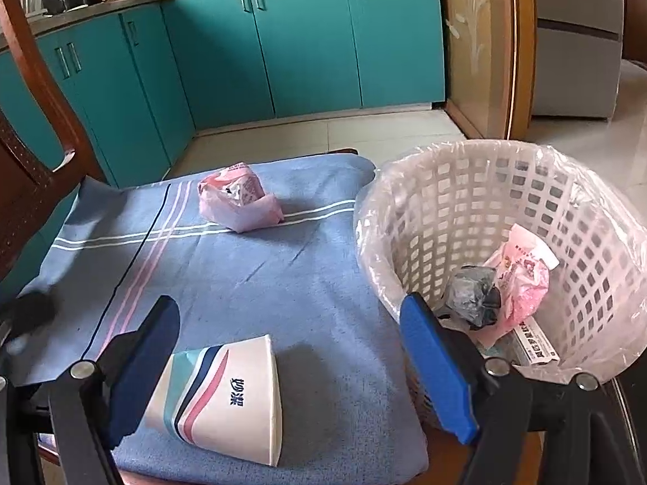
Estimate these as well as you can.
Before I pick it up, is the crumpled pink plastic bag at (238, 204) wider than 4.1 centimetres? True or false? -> true
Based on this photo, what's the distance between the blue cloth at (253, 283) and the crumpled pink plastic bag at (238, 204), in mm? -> 75 millimetres
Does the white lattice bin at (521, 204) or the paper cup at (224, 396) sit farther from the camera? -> the white lattice bin
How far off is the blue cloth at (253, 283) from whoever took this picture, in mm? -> 300 millimetres
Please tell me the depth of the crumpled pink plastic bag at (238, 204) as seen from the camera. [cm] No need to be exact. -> 32 centimetres
